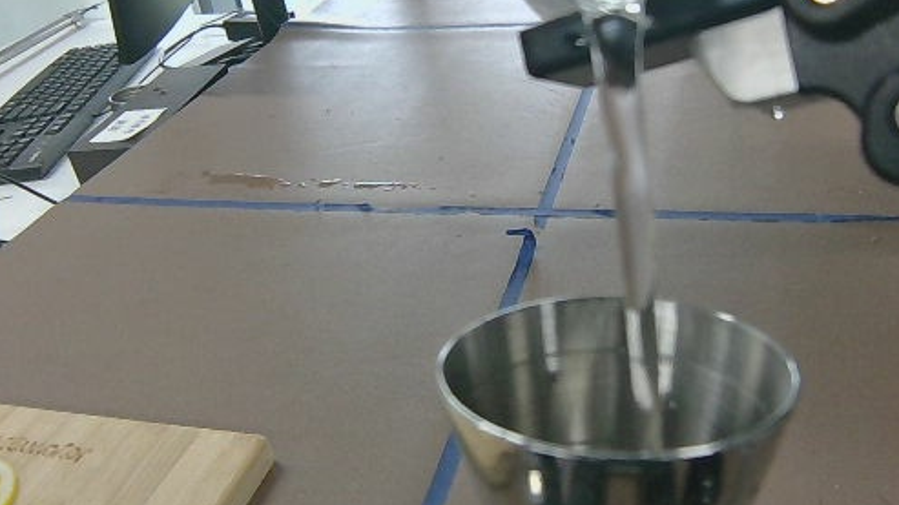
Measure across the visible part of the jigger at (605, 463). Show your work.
True size ~ 6.7 cm
Opposite edges: (469, 463), (766, 463)
Apparent size = 766 - 469 = 297 px
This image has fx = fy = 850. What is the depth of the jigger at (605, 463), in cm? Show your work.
Distance from the camera = focal length * true size / apparent size = 850 * 6.7 / 297 = 19.2 cm
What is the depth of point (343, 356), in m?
0.48
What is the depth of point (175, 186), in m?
0.69
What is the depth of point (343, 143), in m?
0.73
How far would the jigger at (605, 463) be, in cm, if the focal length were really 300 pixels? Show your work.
Distance from the camera = focal length * true size / apparent size = 300 * 6.7 / 297 = 6.8 cm
